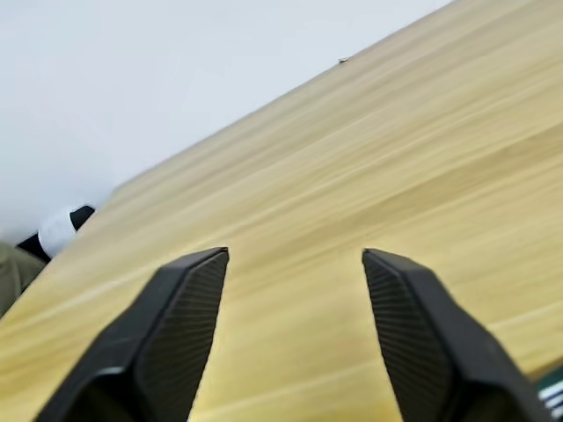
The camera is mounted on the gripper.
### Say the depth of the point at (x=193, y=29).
50.6 cm

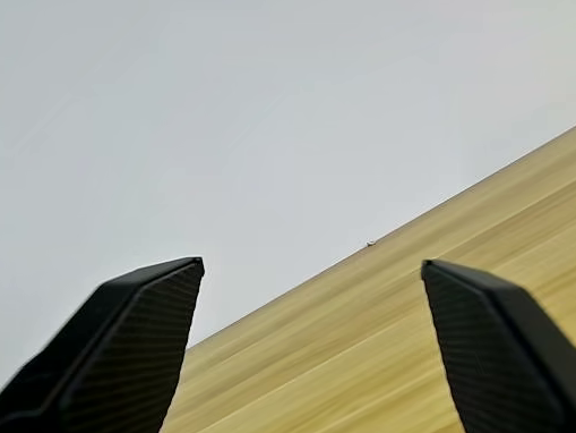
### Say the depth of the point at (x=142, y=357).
6.9 cm

